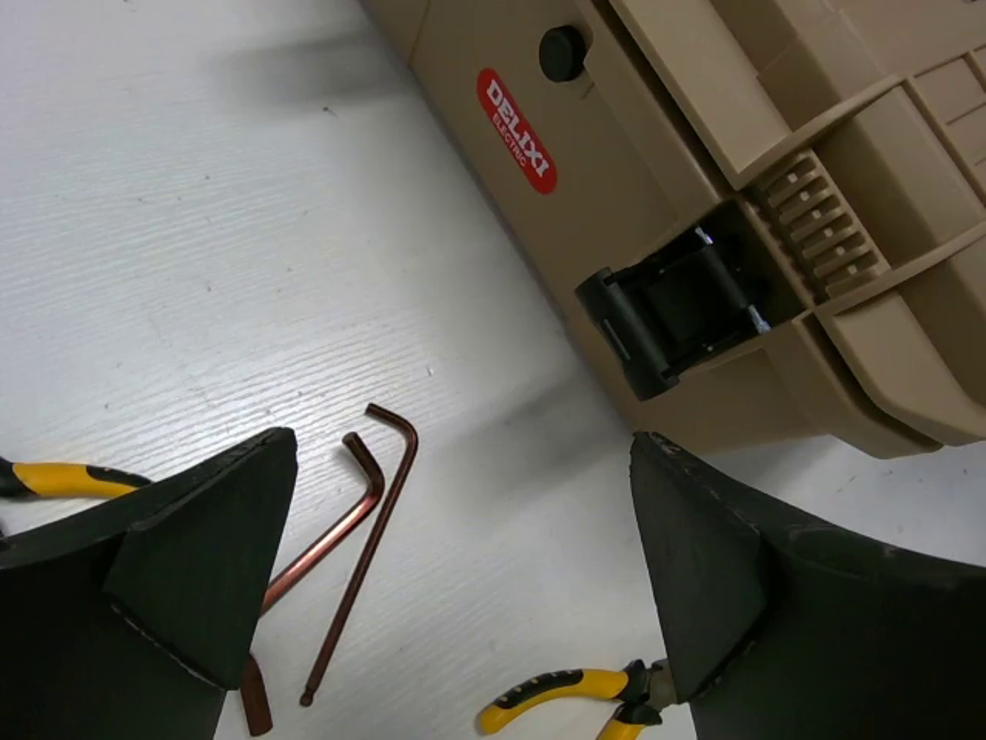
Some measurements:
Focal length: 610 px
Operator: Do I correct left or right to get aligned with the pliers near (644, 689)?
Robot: Right, as far as I can tell.
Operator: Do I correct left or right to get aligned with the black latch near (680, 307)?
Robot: Right, as far as I can tell.
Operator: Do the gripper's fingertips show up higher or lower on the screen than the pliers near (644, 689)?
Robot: In the image, the gripper's fingertips appear higher than the pliers near (644, 689).
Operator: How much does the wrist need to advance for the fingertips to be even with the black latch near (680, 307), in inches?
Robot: Looks like 3.4 in.
